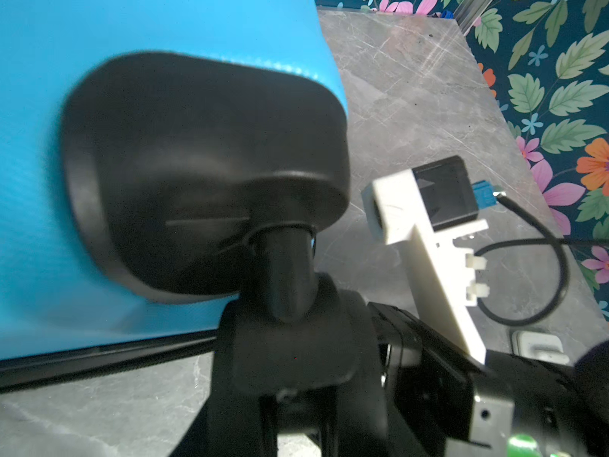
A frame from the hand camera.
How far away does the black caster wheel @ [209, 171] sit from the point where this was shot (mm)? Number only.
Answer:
51
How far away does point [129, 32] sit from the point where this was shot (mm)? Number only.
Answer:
52
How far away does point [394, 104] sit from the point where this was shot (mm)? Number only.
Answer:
401
